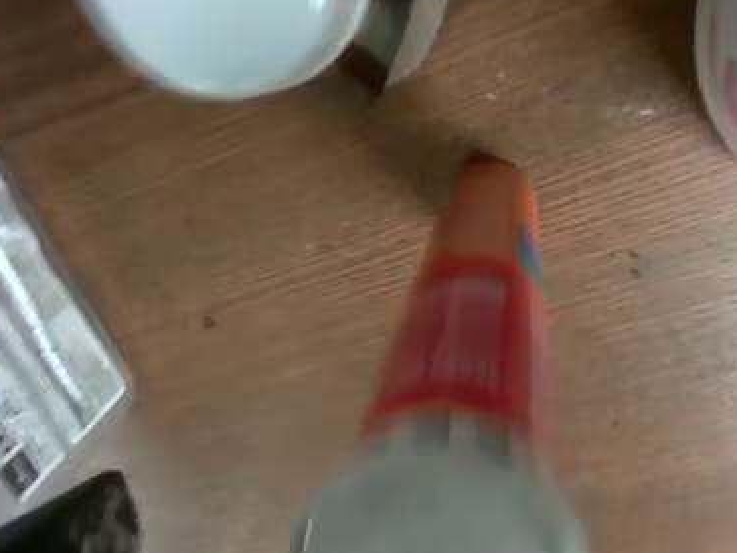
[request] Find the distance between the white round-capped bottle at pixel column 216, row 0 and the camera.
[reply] 7.0cm
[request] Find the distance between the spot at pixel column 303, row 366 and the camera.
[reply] 22.7cm
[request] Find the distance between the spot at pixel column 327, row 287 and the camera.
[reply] 21.1cm
